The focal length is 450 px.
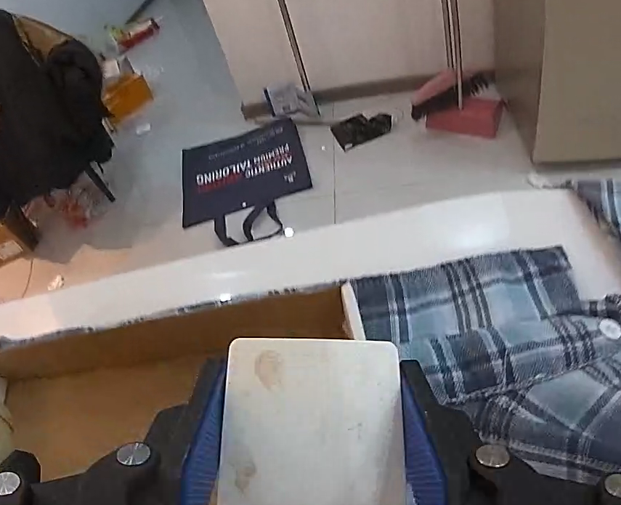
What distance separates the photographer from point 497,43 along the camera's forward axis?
126.7cm

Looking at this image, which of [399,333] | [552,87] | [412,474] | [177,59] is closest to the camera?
[412,474]

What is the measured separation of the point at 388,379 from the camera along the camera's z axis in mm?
109

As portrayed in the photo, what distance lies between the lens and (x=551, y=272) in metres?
0.212

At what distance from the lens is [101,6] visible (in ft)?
8.432

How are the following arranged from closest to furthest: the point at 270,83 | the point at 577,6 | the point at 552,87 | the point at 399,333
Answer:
the point at 399,333 → the point at 577,6 → the point at 552,87 → the point at 270,83

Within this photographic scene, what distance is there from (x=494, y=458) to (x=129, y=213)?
1.589 m

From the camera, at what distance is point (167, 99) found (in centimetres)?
196.0

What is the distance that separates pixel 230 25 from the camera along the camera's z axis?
4.445 ft

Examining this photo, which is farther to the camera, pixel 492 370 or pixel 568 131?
pixel 568 131

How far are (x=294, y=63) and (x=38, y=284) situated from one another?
120.6 centimetres

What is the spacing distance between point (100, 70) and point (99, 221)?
0.592 meters

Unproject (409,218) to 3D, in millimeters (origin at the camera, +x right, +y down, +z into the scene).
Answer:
(59, -21, 264)

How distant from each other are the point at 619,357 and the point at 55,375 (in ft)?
0.988

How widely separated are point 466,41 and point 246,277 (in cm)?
141.3

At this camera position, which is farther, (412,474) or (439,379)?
(439,379)

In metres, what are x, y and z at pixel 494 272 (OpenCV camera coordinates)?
(0.097, 0.011, 0.222)

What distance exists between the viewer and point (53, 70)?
1037 mm

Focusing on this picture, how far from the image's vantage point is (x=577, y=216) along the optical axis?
0.771ft

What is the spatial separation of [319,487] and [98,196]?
5.611 ft

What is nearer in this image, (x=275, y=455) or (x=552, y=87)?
(x=275, y=455)

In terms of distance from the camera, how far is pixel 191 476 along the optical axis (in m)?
0.072

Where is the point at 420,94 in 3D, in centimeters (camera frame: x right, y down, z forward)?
(33.7, -48.1, 127.6)
